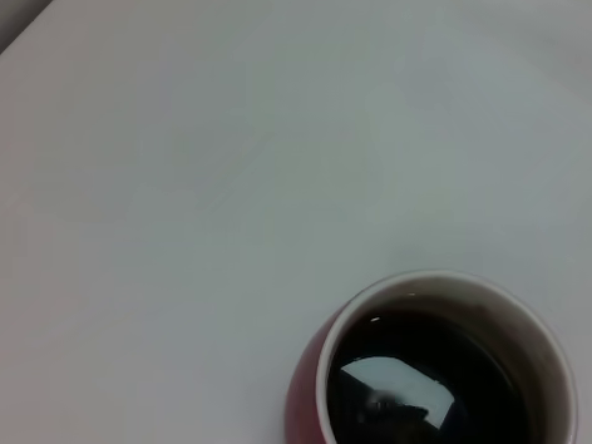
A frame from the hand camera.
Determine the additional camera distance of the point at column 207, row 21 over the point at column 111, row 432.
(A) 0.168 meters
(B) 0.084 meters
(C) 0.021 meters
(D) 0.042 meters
B

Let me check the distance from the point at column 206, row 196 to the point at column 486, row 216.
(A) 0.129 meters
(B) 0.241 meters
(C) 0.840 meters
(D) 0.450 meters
A

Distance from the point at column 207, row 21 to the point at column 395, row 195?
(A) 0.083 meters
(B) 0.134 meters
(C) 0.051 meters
B

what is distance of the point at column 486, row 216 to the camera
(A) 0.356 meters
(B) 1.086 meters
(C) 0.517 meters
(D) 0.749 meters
A

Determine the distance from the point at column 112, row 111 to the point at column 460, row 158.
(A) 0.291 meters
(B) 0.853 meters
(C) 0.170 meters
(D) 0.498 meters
C

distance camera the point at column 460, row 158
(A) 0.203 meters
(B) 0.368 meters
B

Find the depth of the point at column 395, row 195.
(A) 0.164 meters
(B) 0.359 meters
B

